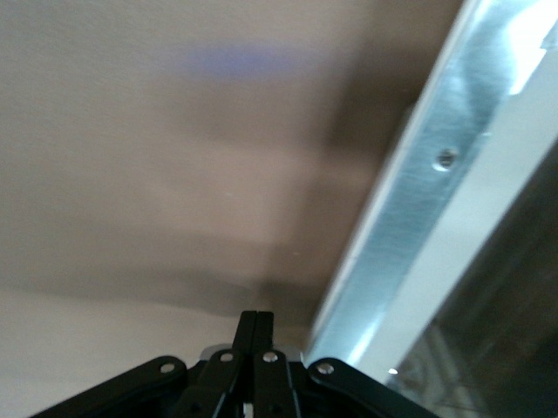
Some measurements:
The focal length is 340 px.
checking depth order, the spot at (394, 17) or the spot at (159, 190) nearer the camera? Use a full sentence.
Of the spot at (394, 17) and the spot at (159, 190), the lower depth value goes to the spot at (394, 17).
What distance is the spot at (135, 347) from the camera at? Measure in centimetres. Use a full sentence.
The depth of the spot at (135, 347) is 18.0cm.
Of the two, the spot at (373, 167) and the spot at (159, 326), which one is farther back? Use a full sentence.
Comparing how far the spot at (373, 167) and the spot at (159, 326) are from the camera, the farther is the spot at (159, 326).
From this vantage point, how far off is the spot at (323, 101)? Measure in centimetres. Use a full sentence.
The depth of the spot at (323, 101) is 11.8cm.
